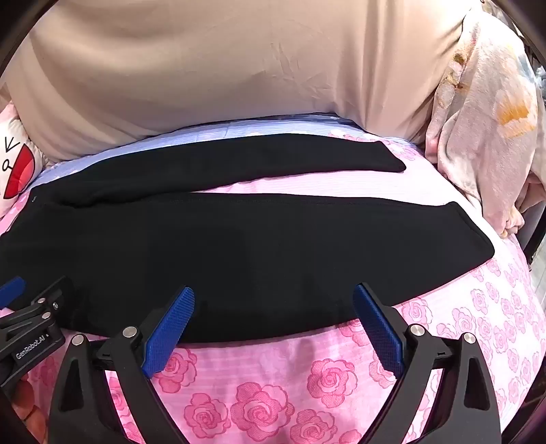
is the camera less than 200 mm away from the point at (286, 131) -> Nope
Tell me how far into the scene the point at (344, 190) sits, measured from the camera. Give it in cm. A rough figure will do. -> The point at (344, 190) sits 27 cm from the camera.
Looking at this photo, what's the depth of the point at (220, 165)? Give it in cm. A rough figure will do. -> The point at (220, 165) lies at roughly 30 cm from the camera.
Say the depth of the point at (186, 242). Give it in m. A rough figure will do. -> Along the camera's viewing axis, the point at (186, 242) is 0.18 m out.
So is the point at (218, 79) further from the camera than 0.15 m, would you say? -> Yep
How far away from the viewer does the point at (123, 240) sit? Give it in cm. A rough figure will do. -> From where the picture was taken, the point at (123, 240) is about 18 cm away.
